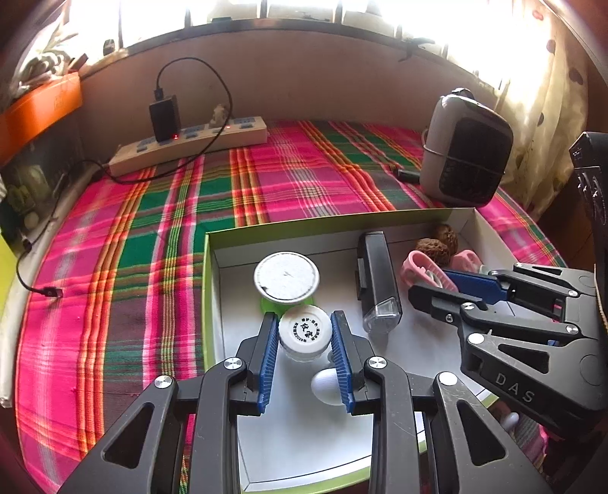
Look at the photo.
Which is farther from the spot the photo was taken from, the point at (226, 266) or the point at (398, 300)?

The point at (226, 266).

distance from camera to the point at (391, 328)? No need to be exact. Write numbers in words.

One hundred twenty-eight millimetres.

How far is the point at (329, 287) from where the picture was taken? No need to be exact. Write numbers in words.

One hundred fifty-eight millimetres.

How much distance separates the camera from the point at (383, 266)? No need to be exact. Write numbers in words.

One hundred thirty-eight millimetres.

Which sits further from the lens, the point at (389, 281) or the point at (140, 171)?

The point at (140, 171).

